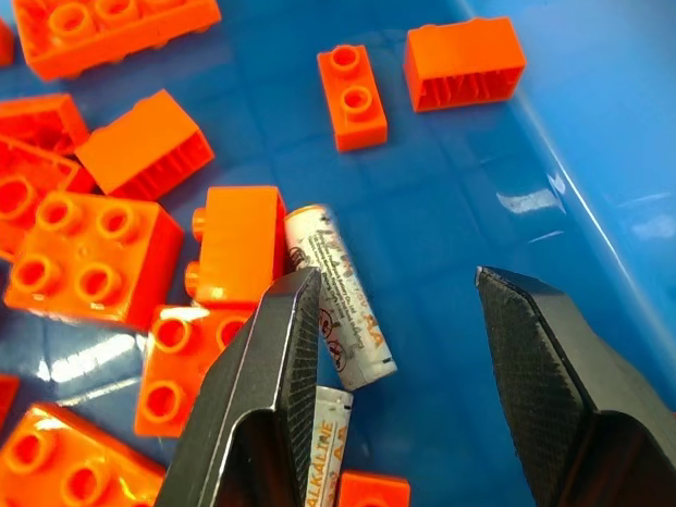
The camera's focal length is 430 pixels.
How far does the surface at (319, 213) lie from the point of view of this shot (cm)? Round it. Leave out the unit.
12
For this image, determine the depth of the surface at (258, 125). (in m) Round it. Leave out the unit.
0.15
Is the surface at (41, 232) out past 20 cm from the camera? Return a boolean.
False
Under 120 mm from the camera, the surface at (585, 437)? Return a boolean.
True
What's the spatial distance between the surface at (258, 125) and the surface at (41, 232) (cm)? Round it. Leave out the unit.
7
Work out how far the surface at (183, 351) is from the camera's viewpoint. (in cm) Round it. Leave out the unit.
11
